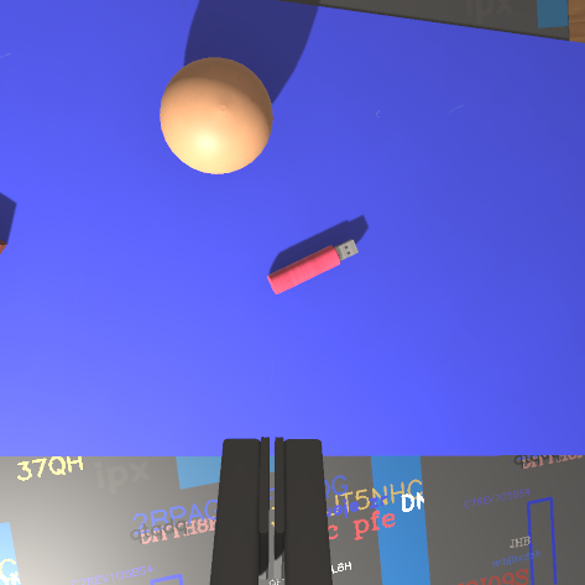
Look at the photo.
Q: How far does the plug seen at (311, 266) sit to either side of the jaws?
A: It comes to 2.0 centimeters to the right.
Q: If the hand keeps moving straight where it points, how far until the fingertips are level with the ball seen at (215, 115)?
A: Approx. 20.3 centimeters.
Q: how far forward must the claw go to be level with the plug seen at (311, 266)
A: About 21.9 centimeters, forward only.
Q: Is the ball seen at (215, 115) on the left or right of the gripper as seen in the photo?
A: Confirmed: left.
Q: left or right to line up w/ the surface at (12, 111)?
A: Left, that's it.
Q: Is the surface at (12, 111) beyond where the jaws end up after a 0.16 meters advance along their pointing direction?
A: yes
